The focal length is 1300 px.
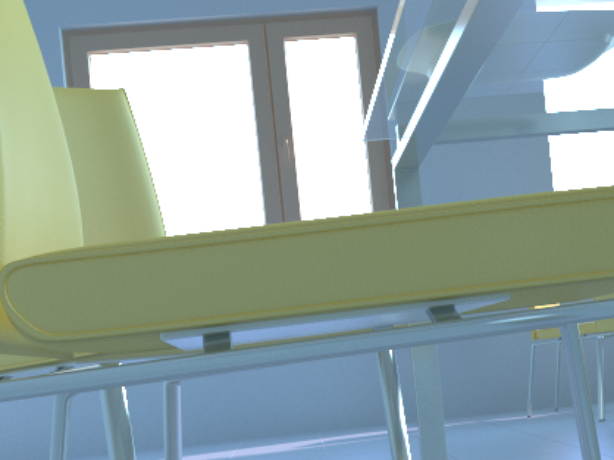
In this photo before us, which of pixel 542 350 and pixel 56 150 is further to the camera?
pixel 542 350

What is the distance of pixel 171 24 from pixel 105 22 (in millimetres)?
303

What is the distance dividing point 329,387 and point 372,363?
0.23m

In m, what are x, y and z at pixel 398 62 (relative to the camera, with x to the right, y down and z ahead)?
(0.09, -0.15, 1.22)

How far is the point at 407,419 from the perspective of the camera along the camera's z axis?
6.08 meters

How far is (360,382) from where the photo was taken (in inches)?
240

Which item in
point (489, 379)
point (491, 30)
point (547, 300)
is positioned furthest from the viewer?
point (489, 379)

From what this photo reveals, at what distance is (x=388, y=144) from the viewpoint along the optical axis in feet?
20.6

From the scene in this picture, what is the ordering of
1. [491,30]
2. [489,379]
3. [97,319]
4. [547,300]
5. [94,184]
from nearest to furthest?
1. [97,319]
2. [547,300]
3. [491,30]
4. [94,184]
5. [489,379]

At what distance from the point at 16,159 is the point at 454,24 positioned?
448 mm

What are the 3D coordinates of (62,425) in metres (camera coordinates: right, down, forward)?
(-0.17, 0.14, 0.93)

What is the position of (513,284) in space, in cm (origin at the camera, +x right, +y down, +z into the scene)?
(10, 3, 61)

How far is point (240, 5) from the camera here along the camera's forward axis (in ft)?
20.6

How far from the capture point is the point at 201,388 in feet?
20.0

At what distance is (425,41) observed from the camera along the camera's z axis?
1.15 m

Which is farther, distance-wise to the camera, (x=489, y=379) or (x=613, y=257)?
(x=489, y=379)

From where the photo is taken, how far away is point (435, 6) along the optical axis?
1.04 meters

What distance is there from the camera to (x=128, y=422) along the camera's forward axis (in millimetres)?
1196

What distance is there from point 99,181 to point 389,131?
382mm

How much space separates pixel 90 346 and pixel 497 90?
0.76 meters

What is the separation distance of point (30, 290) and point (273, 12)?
5.77 metres

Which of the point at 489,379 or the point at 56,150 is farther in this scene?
the point at 489,379

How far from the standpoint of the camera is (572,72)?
52.0 inches
